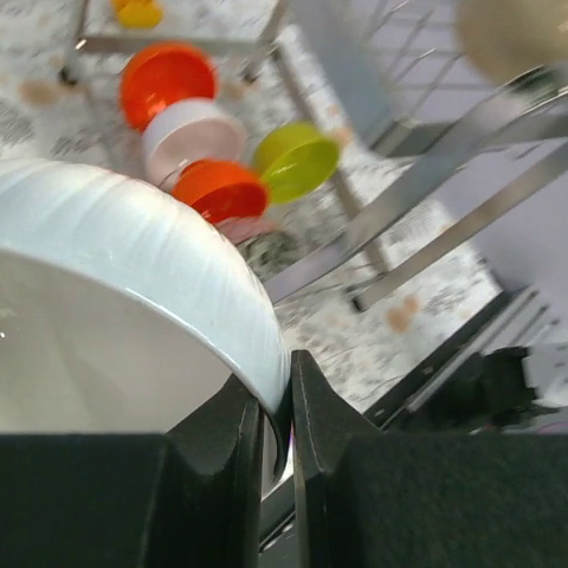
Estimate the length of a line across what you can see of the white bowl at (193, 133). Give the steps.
Physical size ~ 10.2 cm
Edges: (144, 159), (235, 118)
Size in the image = sqrt((235 - 144)**2 + (159 - 118)**2) = 100 px
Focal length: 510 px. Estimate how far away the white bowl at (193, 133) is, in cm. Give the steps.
Depth = focal length * physical size / size in the image = 510 * 10.2 / 100 = 52.0 cm
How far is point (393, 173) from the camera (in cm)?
82.9
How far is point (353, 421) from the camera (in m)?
0.09
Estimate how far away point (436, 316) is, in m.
0.74
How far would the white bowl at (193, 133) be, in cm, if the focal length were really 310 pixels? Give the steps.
Depth = focal length * physical size / size in the image = 310 * 10.2 / 100 = 31.6 cm
